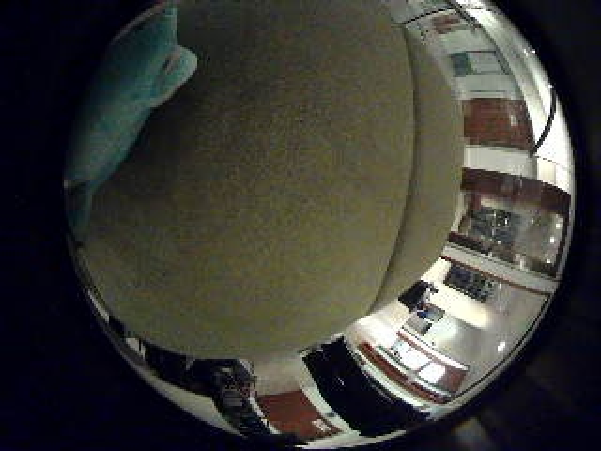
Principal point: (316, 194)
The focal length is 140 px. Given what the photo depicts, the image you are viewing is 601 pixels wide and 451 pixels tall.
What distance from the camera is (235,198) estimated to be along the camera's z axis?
8.7 cm

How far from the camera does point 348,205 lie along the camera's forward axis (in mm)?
137

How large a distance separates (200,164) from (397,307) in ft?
7.385

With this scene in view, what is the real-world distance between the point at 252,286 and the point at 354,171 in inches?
5.59

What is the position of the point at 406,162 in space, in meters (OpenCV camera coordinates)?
(0.126, -0.043, 0.180)

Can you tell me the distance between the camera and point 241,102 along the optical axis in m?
0.077

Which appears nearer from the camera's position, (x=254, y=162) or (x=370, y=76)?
(x=254, y=162)

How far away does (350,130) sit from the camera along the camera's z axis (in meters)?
0.123

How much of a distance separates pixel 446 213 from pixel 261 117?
563 mm

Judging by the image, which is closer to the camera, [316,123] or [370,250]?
[316,123]

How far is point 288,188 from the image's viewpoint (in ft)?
0.344

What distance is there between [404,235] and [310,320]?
0.200 metres

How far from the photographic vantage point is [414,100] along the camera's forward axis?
0.571 feet

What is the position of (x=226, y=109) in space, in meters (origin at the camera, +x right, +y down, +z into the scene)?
(-0.061, -0.055, 0.073)

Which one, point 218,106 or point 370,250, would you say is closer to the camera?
point 218,106

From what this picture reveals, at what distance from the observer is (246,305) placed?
0.102 metres

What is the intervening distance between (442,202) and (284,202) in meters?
0.429

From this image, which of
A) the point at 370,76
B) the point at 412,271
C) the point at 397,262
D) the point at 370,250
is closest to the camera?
the point at 370,76

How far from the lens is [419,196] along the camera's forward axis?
0.721 ft

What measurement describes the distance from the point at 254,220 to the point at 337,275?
11.6 centimetres

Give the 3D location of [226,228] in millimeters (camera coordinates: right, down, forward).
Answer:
(-66, 25, 87)

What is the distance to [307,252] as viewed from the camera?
124 mm

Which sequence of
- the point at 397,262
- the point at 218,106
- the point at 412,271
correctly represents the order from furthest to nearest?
the point at 412,271 → the point at 397,262 → the point at 218,106
